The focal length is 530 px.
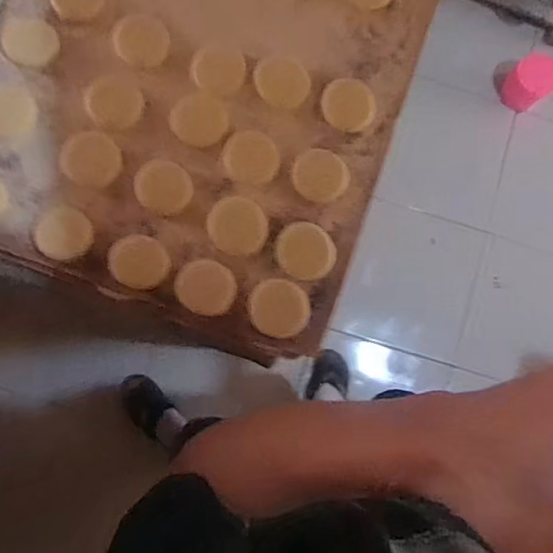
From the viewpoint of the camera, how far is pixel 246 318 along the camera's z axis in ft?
1.704

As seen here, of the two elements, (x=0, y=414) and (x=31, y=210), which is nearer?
(x=31, y=210)

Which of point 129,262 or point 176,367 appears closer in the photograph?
point 129,262

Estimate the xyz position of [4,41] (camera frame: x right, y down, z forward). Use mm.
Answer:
(-275, -238, 540)

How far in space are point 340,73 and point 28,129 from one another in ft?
1.054

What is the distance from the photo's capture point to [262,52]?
1.816 ft

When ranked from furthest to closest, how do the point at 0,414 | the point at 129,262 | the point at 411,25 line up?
the point at 0,414 > the point at 411,25 > the point at 129,262

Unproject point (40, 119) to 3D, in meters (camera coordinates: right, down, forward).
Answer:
(-0.233, -0.156, 0.528)

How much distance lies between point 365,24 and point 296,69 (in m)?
0.093

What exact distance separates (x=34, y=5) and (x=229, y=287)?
354 millimetres

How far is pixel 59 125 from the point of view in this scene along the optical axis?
529mm

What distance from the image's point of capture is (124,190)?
20.54 inches

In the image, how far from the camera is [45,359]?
1.365 m

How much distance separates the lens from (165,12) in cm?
55.1

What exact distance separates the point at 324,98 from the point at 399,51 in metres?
0.099

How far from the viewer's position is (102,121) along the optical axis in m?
0.531

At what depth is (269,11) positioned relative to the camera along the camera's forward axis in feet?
1.836

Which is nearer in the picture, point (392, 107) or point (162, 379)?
point (392, 107)

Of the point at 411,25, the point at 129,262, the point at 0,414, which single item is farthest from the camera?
the point at 0,414

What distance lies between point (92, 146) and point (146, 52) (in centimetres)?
11.3

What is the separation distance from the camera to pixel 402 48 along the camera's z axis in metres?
0.567

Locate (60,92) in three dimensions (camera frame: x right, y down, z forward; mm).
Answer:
(-216, -184, 534)

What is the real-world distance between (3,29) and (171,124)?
19.7cm
